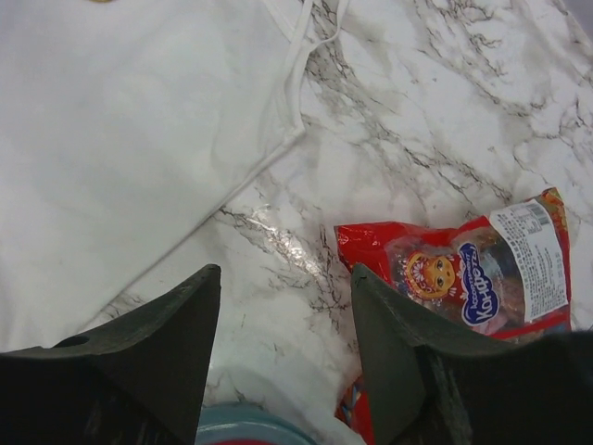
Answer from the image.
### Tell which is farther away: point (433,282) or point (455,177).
That's point (455,177).

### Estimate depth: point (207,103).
The camera is 29.7 centimeters from point (207,103).

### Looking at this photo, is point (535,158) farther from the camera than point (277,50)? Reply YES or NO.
YES

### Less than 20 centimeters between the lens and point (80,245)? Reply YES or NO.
NO

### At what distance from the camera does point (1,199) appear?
It's about 26.7 centimeters away.

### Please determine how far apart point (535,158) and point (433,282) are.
Roughly 21.0 centimeters in a straight line.

